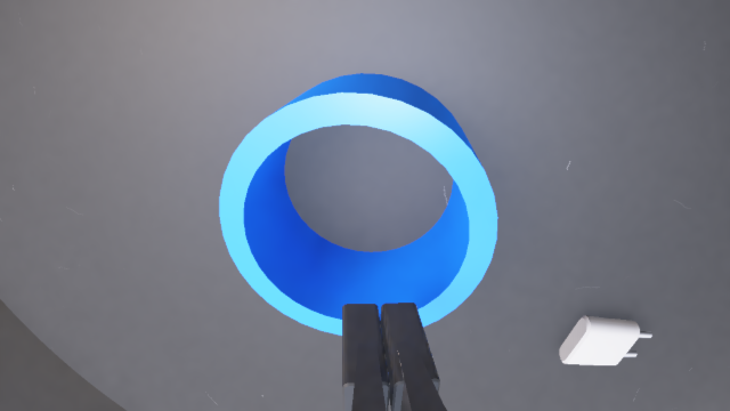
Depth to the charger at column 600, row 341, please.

About 175 millimeters

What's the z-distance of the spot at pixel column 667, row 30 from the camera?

About 110 millimeters

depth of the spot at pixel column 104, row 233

About 196 millimeters

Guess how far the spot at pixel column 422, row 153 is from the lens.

About 152 millimeters

